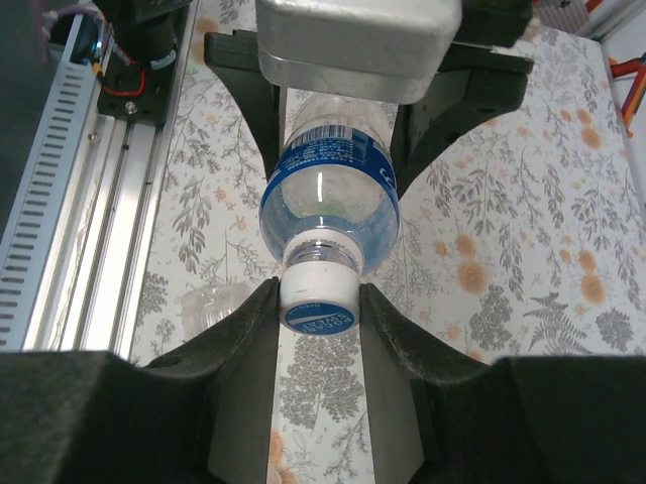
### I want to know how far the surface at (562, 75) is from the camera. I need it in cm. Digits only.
68.0

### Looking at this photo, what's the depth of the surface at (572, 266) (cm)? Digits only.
55.2

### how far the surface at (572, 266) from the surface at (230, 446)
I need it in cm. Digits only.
60.4

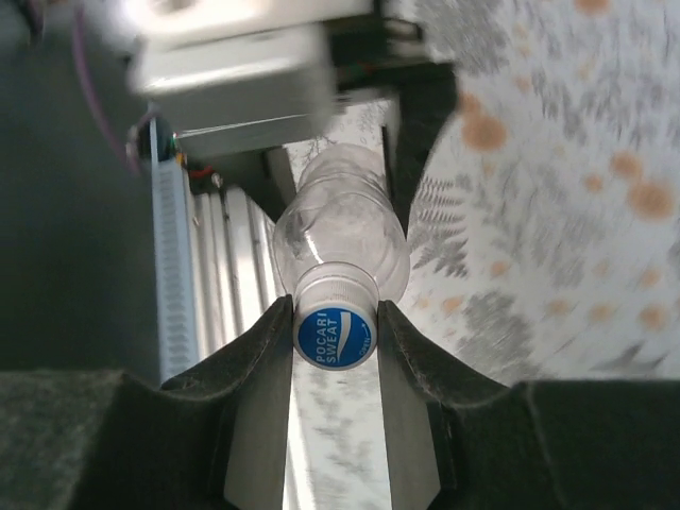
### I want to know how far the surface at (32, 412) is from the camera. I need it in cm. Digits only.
3.3

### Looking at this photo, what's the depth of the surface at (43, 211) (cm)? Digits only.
50.8

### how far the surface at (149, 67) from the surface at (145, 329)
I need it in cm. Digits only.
40.5

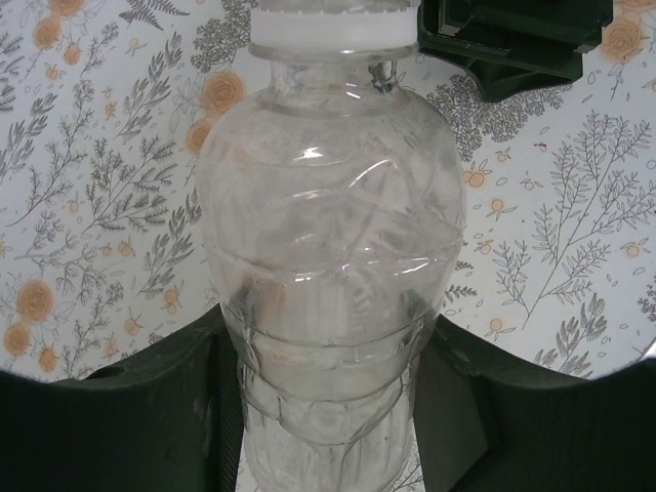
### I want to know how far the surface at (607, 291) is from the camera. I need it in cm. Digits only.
28.3

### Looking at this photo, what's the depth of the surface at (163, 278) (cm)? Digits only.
35.0

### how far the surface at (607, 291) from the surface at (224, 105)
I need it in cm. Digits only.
33.2

